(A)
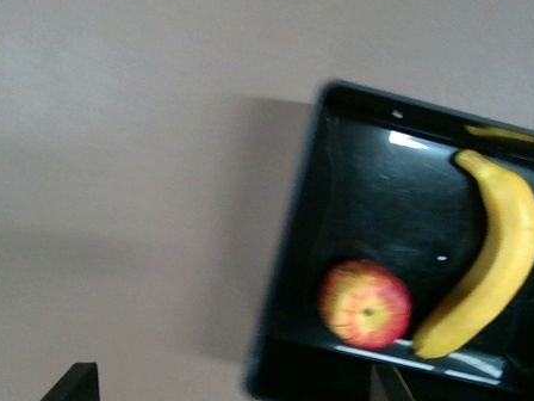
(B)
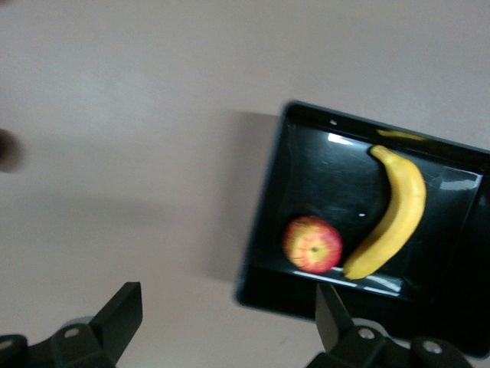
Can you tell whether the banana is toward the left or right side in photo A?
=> right
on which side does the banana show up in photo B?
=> right
